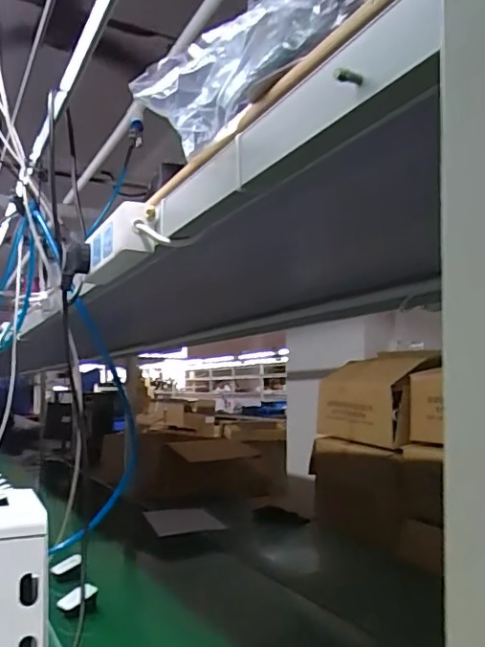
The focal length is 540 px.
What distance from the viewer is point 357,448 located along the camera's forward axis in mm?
2062

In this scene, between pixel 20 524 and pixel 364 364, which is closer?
pixel 20 524

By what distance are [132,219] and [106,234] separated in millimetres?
65

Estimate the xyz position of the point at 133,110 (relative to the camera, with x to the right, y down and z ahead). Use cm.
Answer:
(-28.9, -55.7, 144.8)

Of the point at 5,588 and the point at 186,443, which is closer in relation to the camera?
the point at 5,588

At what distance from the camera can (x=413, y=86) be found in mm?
282

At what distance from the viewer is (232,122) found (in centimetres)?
41.4

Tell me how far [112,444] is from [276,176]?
2.167 meters

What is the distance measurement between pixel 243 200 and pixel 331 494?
1.963 m

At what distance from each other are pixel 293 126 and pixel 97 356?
225.1 cm

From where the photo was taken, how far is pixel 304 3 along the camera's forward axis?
1.270 feet

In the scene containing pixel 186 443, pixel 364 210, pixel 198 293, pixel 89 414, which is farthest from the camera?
pixel 89 414

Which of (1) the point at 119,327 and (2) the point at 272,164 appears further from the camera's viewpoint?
(1) the point at 119,327

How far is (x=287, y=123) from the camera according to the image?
1.162 ft

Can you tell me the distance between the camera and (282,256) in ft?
2.632

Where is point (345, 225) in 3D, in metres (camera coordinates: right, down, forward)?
(0.126, -0.119, 0.684)

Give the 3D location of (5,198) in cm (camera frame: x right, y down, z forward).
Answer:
(-82.7, -43.4, 186.3)

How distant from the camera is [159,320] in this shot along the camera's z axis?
1.493 m

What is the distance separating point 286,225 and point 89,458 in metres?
2.147

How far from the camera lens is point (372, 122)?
31.2 centimetres

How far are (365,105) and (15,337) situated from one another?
1.188 meters

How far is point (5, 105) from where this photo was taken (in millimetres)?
994

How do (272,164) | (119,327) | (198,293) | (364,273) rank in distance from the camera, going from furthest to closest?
(119,327), (198,293), (364,273), (272,164)
